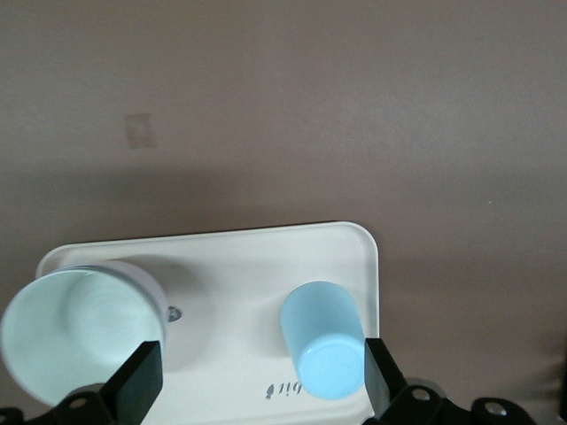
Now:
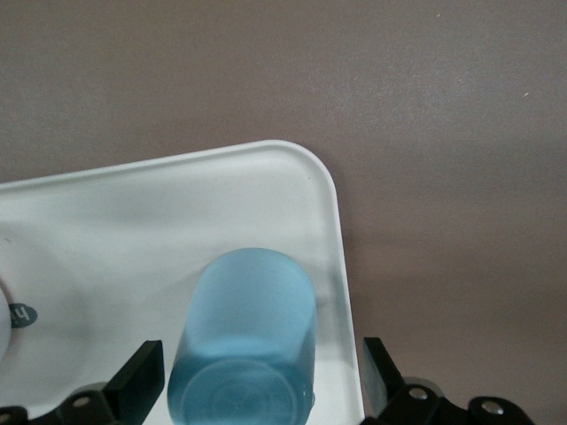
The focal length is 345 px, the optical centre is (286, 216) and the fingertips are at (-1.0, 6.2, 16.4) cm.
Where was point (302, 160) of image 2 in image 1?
[359, 231]
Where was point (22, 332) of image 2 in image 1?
[171, 324]
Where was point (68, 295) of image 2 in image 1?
[204, 302]
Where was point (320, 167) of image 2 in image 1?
[369, 237]
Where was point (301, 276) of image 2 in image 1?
[352, 301]
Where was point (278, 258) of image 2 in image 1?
[338, 289]
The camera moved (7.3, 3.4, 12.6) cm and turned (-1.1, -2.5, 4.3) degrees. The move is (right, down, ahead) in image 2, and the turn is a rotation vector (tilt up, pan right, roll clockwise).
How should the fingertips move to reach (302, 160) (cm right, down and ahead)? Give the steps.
Match in image 1: (359, 231)
Lens distortion: small
Without the rotation = (359, 231) rotated by (1.1, 2.5, -4.3) degrees = (376, 218)
Shift in x = 376 − 302 = 74 px
Pixels from centre = 376 − 286 = 90 px
Depth = (focal length × move right − pixels from centre × move ahead) / shift = (345 × 7.3 − 90 × 12.6) / 74 = (2518.5 − 1134) / 74 = 1384.5 / 74 = 18.7 cm
Right of the camera = (x − centre x) × depth / focal length = (302 − 286) × 18.7 / 345 = 0.9 cm
Down from the camera = (y − centre y) × depth / focal length = (160 − 216) × 18.7 / 345 = -3.0 cm
From the fingertips = (right, down, depth) − fingertips = (0.9, -3.0, 18.7) − (-1.0, 6.2, 16.4) = (1.9, -9.2, 2.3) cm
If I closed now, would that point be between the fingertips? no
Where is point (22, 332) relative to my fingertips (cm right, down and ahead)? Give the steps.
Match in image 1: (171, 324)
Lens distortion: small
Without the rotation = (171, 324) rotated by (1.1, 2.5, -4.3) degrees = (196, 323)
Shift in x = 196 − 22 = 174 px
Pixels from centre = 196 − 286 = -90 px
Depth = (focal length × move right − pixels from centre × move ahead) / shift = (345 × 7.3 − (-90) × 12.6) / 174 = (2518.5 − (-1134)) / 174 = 3652.5 / 174 = 21.0 cm
Right of the camera ≈ -16.3 cm
Down from the camera ≈ 7.2 cm
From the fingertips = (right, down, depth) − fingertips = (-16.3, 7.2, 21.0) − (-1.0, 6.2, 16.4) = (-15.3, 1.0, 4.6) cm
If I closed now, would that point be between the fingertips? no
